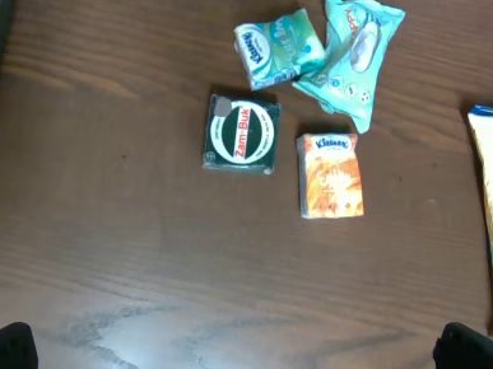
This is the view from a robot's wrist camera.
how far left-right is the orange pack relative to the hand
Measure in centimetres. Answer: 8.3 to the right
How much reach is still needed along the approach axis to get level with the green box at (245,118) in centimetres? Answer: 28.6
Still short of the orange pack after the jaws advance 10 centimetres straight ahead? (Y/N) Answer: Y
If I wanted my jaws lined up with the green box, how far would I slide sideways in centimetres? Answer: 1.1 to the right
